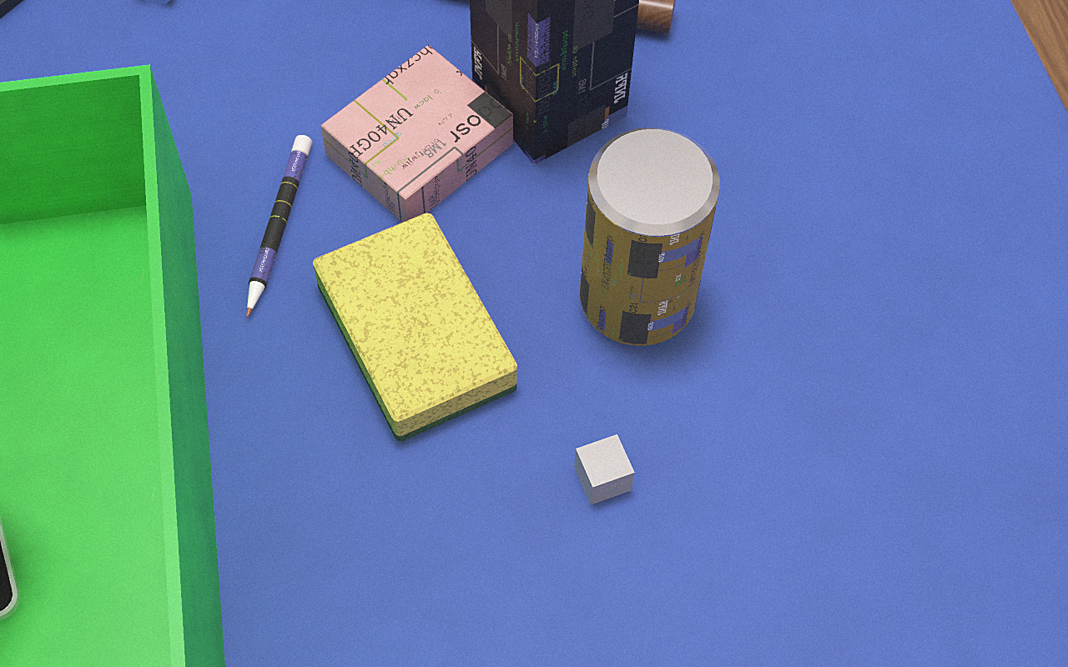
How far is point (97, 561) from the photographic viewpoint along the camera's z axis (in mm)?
795

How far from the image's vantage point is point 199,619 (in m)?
0.71

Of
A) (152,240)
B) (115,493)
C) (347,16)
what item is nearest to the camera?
(152,240)

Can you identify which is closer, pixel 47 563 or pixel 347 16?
pixel 47 563

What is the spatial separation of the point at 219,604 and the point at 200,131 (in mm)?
303

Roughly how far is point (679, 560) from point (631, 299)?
0.14m

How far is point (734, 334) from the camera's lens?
869mm

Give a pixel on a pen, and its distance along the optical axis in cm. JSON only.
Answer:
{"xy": [278, 219], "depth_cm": 89.0}

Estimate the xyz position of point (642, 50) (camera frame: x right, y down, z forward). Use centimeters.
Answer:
(6.8, -17.7, 96.7)

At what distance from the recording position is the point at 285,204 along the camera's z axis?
0.90m

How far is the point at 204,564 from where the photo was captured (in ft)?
2.46

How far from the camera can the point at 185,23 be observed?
3.190 feet

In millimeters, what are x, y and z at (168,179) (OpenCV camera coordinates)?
(-193, -81, 816)

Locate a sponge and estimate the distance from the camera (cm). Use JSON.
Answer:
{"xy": [415, 326], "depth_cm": 83.7}

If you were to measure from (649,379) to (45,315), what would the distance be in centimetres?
34.0

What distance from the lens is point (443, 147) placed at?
891 mm

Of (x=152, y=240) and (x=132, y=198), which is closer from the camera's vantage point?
(x=152, y=240)

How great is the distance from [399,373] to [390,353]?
0.54 inches

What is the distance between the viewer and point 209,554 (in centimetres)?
77.3
